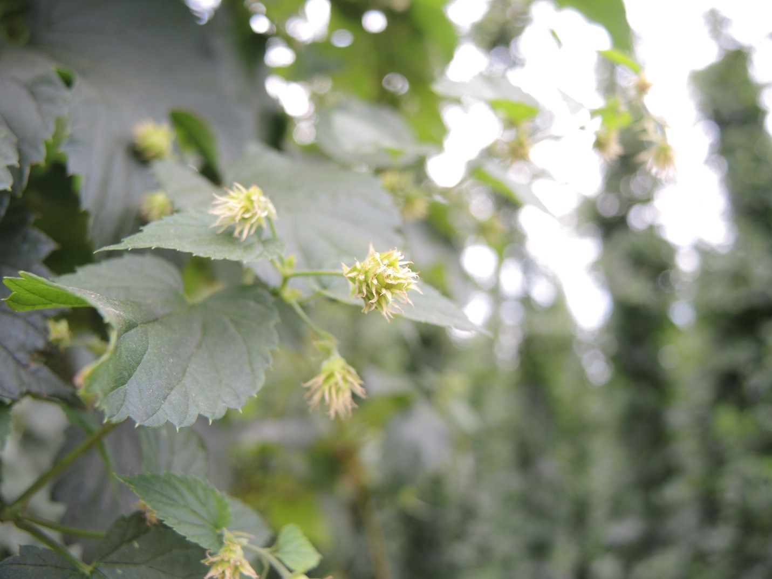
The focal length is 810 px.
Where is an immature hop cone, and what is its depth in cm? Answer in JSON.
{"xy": [382, 281], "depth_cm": 18.8}
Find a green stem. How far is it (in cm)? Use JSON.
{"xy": [59, 469], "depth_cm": 21.7}
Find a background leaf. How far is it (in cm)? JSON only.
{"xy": [185, 505], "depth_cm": 19.4}
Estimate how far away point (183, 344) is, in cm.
19.1
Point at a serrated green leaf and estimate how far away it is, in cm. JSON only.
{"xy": [170, 341], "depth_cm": 18.9}
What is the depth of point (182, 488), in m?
0.20
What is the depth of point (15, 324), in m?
0.20
